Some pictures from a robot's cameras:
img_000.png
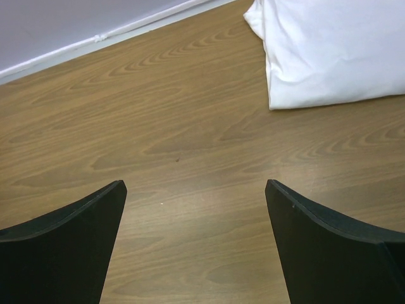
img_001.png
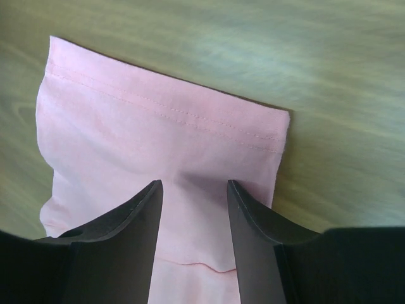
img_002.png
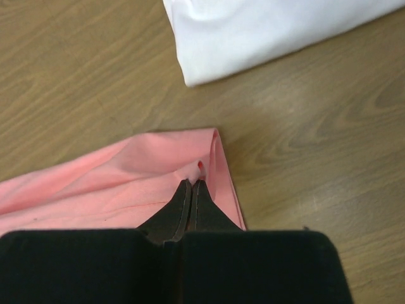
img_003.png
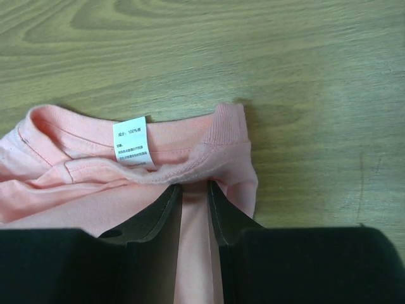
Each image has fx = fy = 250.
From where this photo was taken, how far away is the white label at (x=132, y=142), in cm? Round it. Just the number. 16
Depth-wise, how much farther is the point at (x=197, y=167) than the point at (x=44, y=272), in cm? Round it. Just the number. 11
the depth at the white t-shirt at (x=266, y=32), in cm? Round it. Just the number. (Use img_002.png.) 17
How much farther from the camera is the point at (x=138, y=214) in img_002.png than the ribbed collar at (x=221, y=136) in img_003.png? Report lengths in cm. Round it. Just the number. 8
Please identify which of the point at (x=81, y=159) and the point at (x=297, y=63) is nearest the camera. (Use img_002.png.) point at (x=297, y=63)
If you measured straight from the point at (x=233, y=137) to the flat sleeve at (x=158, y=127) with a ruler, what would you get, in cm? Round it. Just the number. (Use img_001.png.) 5
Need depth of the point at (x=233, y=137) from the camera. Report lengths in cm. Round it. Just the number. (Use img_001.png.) 14
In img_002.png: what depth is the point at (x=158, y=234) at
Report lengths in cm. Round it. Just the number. 7
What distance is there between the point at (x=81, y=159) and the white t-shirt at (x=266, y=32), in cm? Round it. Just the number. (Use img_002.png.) 19
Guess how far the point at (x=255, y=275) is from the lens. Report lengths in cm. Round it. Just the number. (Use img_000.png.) 35
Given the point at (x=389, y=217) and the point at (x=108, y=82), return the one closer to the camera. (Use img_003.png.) point at (x=389, y=217)
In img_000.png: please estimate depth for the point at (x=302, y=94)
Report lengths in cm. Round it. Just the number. 35
